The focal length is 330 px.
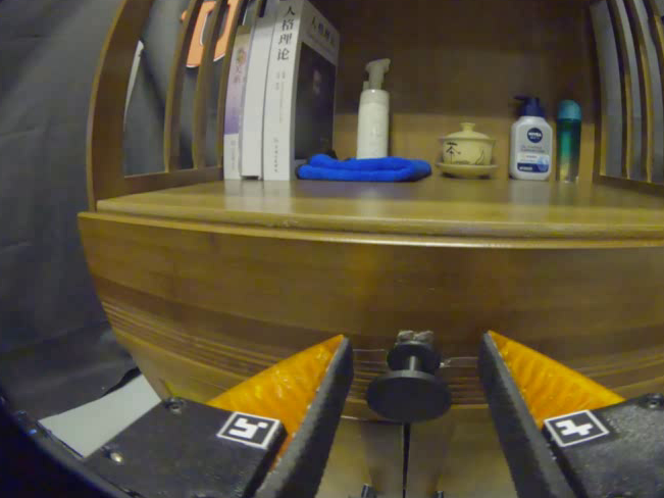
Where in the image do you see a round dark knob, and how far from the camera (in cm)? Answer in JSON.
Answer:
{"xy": [410, 384], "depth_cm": 11.9}

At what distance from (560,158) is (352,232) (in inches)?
16.65

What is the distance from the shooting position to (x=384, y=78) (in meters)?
0.428

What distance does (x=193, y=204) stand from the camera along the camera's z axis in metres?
0.203

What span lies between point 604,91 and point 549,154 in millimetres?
156

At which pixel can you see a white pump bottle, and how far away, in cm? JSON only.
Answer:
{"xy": [373, 111], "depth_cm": 41.1}

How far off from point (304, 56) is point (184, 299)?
13.10 inches

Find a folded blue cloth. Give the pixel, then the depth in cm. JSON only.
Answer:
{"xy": [365, 168], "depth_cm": 35.3}

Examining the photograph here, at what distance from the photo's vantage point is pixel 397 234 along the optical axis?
14.6 centimetres

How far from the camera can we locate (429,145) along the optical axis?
44.6cm

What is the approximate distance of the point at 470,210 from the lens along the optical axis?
165mm

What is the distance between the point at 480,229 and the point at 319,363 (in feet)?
0.317

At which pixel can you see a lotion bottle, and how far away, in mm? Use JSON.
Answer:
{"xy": [531, 142], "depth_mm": 367}

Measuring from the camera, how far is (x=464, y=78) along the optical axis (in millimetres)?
392

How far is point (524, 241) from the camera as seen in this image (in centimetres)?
12.5

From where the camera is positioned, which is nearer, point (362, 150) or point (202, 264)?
point (202, 264)

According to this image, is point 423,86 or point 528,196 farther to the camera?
point 423,86

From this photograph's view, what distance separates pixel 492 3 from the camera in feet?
1.070

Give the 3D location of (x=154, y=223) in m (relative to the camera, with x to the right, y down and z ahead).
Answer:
(-0.116, -0.013, 0.188)

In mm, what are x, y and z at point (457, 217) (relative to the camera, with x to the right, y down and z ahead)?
(59, -16, 146)

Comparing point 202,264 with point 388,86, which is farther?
point 388,86

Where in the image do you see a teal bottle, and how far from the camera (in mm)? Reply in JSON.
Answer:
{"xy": [568, 126], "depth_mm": 351}

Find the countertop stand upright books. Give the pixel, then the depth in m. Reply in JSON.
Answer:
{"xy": [283, 92], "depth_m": 0.332}
